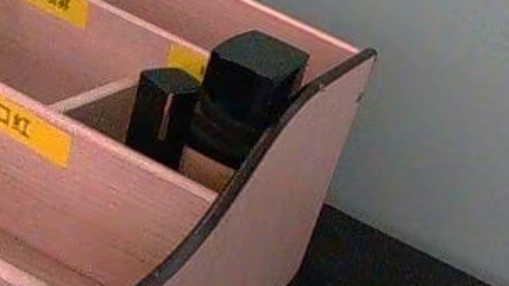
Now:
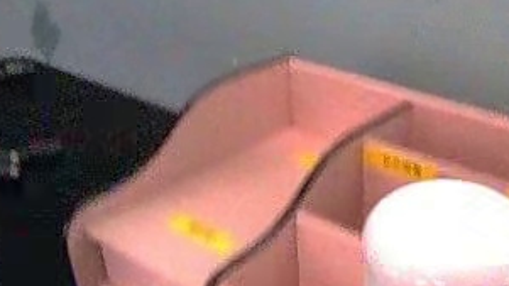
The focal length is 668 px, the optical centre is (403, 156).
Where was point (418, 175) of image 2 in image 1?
[64, 9]
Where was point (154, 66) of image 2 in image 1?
out of view
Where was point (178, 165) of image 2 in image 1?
out of view
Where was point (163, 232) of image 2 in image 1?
out of view
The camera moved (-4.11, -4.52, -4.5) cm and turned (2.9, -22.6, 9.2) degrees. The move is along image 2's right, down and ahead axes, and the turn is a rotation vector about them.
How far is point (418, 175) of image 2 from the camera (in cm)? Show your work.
Match in image 1: (64, 9)
Lens distortion: small
With the camera's turn undone = (64, 9) rotated by (-2.9, 22.6, -9.2) degrees = (339, 88)
Disparity in y = 88 - 175 = -87 px
Pixels from centre = 88 - 156 = -68 px
Depth = (focal length * move down - pixels from centre * move ahead) / disparity = (668 * (-4.52) - (-68) * (-4.5)) / (-87) = (-3019.36 - 306) / (-87) = -3325.36 / (-87) = 38.2 cm
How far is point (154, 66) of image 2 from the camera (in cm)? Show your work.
Match in image 1: out of view, so can't triangulate
Depth ≈ 72.7 cm
